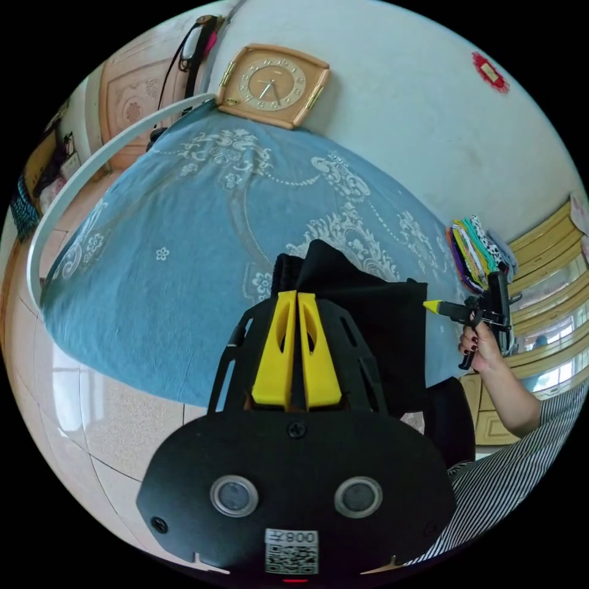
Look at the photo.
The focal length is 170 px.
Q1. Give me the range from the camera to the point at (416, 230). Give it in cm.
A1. That's 83.2 cm.

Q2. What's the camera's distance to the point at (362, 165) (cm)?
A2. It's 82.7 cm away.

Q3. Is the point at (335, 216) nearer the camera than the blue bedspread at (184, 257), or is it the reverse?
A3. The nearer one is the blue bedspread at (184, 257).

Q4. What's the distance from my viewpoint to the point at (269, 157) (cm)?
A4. Looks like 53.5 cm.

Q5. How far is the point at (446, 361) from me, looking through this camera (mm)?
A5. That's 600 mm.

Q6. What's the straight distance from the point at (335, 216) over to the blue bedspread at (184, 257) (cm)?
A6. Somewhere around 48.4 cm.

